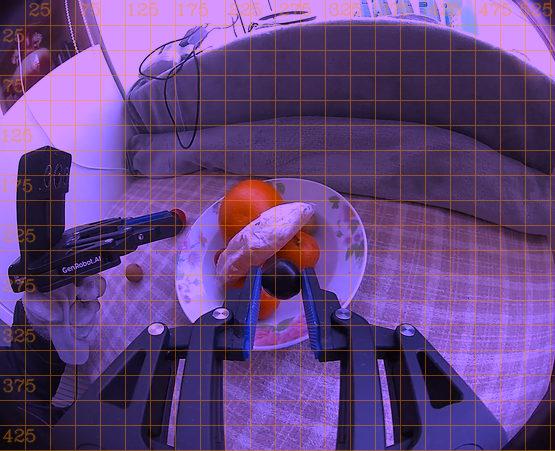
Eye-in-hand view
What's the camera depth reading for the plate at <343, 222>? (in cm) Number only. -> 19.0
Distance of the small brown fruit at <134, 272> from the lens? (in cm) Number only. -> 22.4
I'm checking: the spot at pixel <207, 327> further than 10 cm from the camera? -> No
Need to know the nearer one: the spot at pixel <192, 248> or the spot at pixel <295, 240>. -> spot at pixel <295, 240>
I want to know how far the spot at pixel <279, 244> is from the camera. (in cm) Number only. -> 14.8
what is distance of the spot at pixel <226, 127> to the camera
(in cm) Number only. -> 30.5
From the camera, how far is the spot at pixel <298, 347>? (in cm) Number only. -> 15.1
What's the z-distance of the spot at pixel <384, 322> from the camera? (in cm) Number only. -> 14.5
